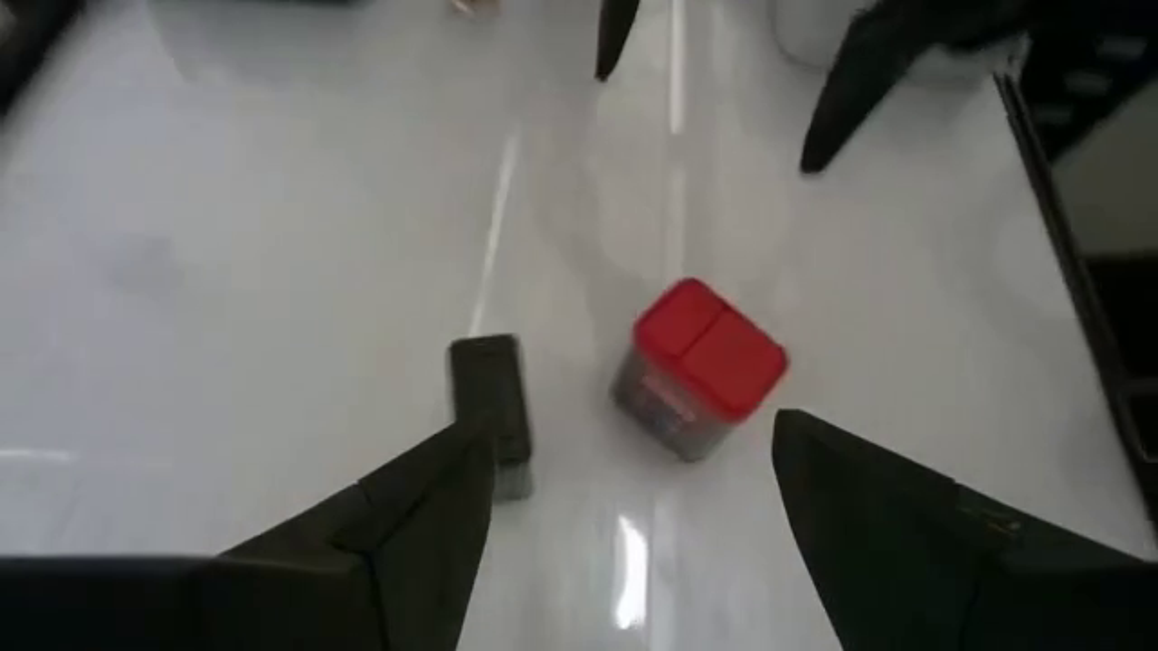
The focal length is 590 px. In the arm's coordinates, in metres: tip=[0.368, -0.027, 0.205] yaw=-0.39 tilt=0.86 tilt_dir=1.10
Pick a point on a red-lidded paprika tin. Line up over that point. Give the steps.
Red-lidded paprika tin: pixel (706, 364)
Spot straight below the gripper: (564, 573)
Gap right in the image: about 0.055 m
Gap up in the image: about 0.076 m
Image right, in the arm's axes = (cos(yaw), sin(yaw)) = (cos(-0.39), sin(-0.39)) = (0.925, -0.380)
Image up, in the arm's axes = (-sin(yaw), cos(yaw)) = (0.380, 0.925)
Move = gap right * image right + gap up * image up = 0.055 * (0.925, -0.380) + 0.076 * (0.380, 0.925) = (0.080, 0.049) m
New position = tip + move = (0.368, -0.027) + (0.080, 0.049) = (0.448, 0.022) m
Length of the move = sqrt(0.080^2 + 0.049^2) = 0.094 m
Lined up to begin with (within 0.02 m)? 0.094 >= 0.02, so no
